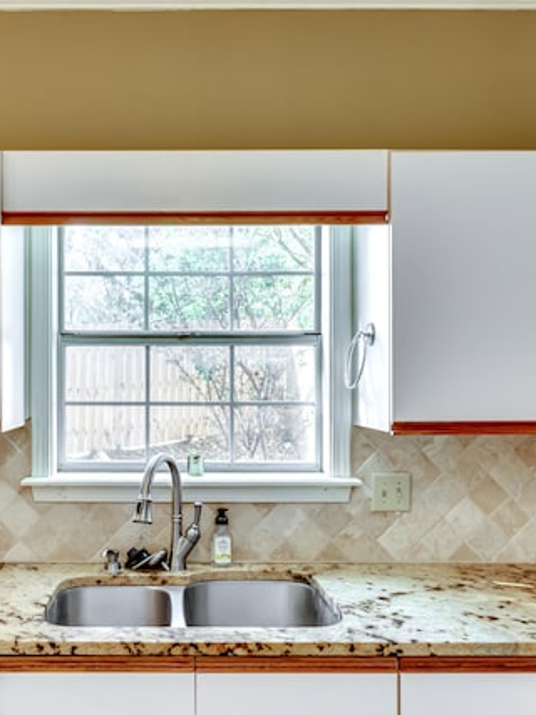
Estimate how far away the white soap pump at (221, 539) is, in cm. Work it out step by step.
Edges: (222, 507), (221, 565)
True span ≈ 17.8 cm
Span in the image = √((222 - 221)² + (565 - 507)²) = 58 px
Focal length ≈ 710 px
Distance from the camera = focal length · true span / span in the image = 710 · 17.8 / 58 = 217.9 cm
